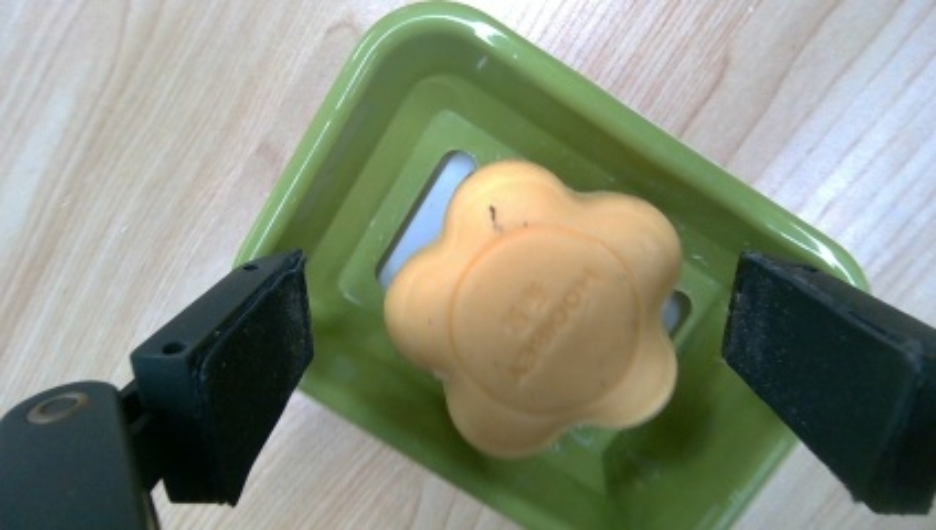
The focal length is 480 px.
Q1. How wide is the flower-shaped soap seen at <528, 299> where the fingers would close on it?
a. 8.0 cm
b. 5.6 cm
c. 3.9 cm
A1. b. 5.6 cm

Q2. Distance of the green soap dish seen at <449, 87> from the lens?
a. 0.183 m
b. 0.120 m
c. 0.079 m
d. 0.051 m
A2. b. 0.120 m

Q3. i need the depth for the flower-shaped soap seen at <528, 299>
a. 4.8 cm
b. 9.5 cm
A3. b. 9.5 cm

